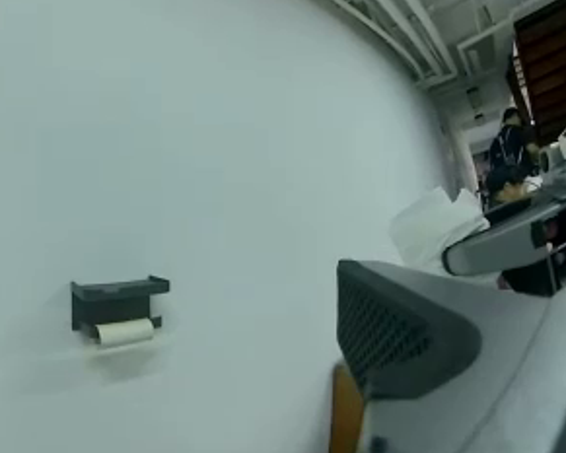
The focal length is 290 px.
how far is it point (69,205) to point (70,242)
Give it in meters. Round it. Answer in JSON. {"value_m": 0.07}
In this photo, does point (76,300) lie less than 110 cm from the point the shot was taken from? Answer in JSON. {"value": true}
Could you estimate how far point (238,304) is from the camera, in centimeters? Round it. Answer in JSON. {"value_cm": 80}
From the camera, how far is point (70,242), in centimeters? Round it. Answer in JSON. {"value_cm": 46}
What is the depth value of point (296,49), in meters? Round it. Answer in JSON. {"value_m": 1.22}
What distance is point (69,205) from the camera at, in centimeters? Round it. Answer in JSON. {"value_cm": 45}
